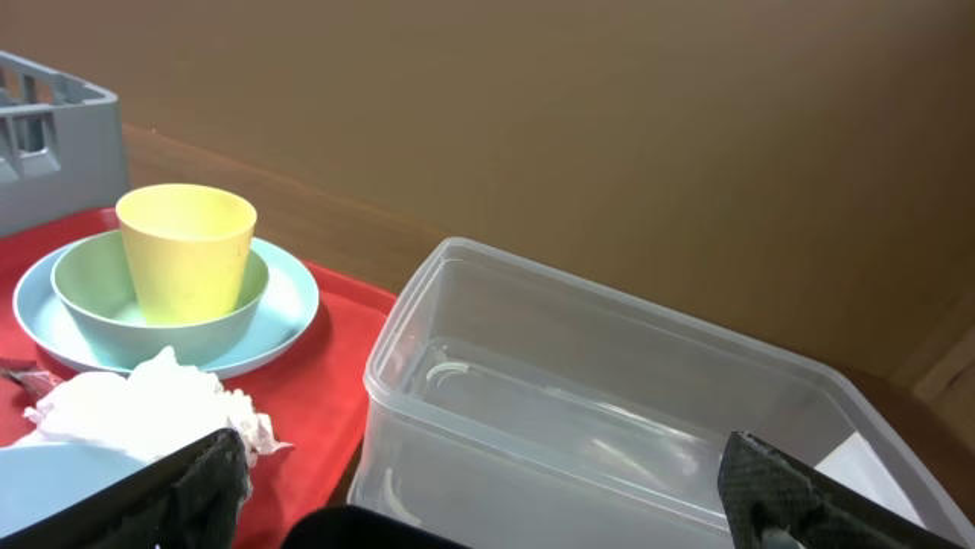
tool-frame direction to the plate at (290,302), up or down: down
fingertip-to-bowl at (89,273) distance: 33 cm
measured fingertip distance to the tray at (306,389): 26 cm
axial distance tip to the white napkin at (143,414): 10 cm
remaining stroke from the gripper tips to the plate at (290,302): 26 cm
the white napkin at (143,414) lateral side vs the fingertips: left
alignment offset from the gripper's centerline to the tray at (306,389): 12 cm to the left, then 13 cm down
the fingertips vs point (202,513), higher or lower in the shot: higher
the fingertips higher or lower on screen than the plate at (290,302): lower
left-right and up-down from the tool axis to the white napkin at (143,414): 15 cm to the left, then 8 cm down
